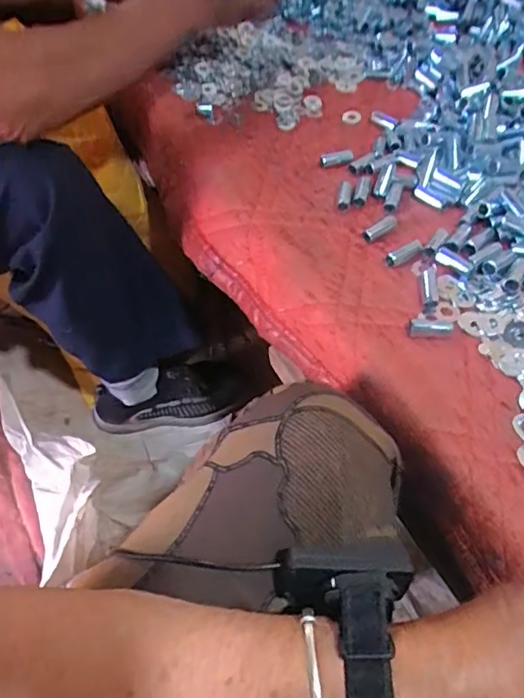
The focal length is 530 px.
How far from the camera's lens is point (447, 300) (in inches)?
17.51

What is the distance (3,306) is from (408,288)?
0.771m

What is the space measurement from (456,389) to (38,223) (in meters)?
0.426

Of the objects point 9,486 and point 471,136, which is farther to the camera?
point 9,486

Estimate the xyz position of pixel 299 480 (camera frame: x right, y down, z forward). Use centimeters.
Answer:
(2.2, 7.9, 32.0)

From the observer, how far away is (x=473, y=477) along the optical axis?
0.357 m

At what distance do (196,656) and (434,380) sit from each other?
254 millimetres

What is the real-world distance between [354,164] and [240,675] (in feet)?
1.534

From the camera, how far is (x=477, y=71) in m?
0.608

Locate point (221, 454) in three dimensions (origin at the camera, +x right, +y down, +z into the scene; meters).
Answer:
(-0.026, 0.069, 0.346)

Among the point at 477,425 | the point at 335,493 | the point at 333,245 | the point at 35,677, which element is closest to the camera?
the point at 35,677

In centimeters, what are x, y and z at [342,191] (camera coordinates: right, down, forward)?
(7.8, -15.4, 51.9)

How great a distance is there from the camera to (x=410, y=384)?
1.336 feet

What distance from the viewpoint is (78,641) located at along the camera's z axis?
0.889 ft

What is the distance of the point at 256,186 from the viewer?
0.543 meters

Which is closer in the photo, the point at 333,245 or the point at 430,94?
the point at 333,245

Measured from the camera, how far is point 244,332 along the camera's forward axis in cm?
104.8

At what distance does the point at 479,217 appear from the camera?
49.2cm

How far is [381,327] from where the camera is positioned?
430 millimetres

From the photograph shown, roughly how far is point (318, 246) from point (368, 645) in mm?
329

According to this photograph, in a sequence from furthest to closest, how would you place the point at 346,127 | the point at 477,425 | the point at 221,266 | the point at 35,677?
1. the point at 346,127
2. the point at 221,266
3. the point at 477,425
4. the point at 35,677

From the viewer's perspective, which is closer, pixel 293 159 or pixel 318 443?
pixel 318 443

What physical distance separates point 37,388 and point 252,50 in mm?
644
